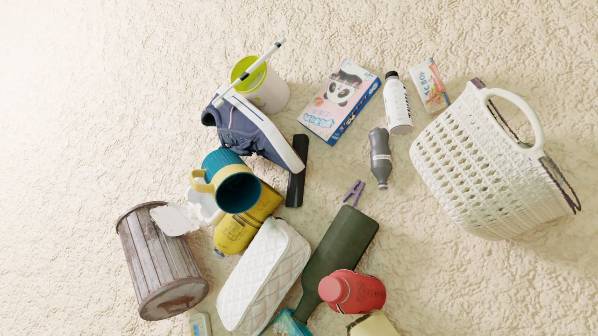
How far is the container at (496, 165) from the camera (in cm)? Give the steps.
Endpoints: (467, 82), (537, 225)
True size ≈ 21.3 cm
Apparent size = √((537 - 467)² + (225 - 82)²) = 159 px
Focal length ≈ 430 px
Depth = focal length × true size / apparent size = 430 × 21.3 / 159 = 57.6 cm
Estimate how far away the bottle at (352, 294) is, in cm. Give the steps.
Endpoints: (318, 285), (385, 301)
True size ≈ 10.1 cm
Apparent size = √((385 - 318)² + (301 - 285)²) = 69 px
Depth = focal length × true size / apparent size = 430 × 10.1 / 69 = 62.9 cm
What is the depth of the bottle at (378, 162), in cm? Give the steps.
Endpoints: (378, 127), (383, 189)
True size ≈ 10.9 cm
Apparent size = √((383 - 378)² + (189 - 127)²) = 62 px
Depth = focal length × true size / apparent size = 430 × 10.9 / 62 = 75.6 cm
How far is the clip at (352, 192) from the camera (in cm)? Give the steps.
Endpoints: (363, 181), (351, 206)
True size ≈ 4.8 cm
Apparent size = √((363 - 351)² + (206 - 181)²) = 28 px
Depth = focal length × true size / apparent size = 430 × 4.8 / 28 = 73.7 cm
